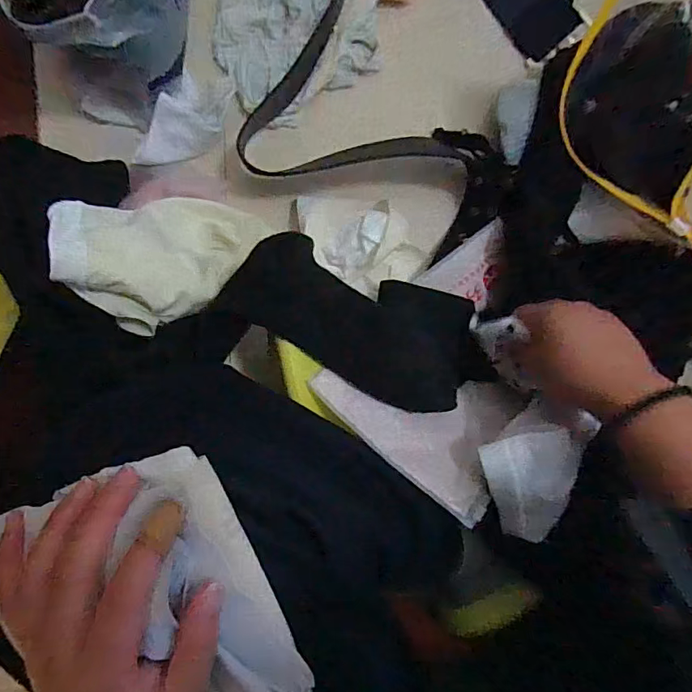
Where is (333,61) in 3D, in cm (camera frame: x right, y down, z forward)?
(-1.4, -26.4, 45.7)

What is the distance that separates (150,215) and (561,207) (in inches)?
13.68

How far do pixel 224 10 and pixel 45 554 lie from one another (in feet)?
1.618

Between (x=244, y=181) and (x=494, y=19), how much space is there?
289 mm

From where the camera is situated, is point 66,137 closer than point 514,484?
No

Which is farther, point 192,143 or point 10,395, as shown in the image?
point 192,143

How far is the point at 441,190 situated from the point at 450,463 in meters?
0.270

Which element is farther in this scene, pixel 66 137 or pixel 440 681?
pixel 66 137

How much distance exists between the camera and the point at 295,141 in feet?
1.545

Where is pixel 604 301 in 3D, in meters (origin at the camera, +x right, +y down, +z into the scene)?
(0.221, -0.037, 0.429)

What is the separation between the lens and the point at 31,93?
1.451 feet

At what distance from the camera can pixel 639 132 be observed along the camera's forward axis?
38.7 cm

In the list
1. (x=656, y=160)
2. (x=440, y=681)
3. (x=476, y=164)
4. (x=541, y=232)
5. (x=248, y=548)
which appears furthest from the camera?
(x=476, y=164)

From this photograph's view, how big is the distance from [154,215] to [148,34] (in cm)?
14.0

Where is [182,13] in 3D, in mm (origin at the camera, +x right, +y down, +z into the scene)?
(-143, -286, 415)

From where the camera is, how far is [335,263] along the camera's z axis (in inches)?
17.51

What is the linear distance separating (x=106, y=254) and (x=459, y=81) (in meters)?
0.365

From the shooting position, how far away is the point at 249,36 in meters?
0.462

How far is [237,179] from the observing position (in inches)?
18.46

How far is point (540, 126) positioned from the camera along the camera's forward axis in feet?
1.410

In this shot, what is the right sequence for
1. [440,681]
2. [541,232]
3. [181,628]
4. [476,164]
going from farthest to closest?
[476,164]
[541,232]
[440,681]
[181,628]

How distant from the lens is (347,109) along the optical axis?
476 mm

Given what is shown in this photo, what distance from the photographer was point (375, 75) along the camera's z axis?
479mm
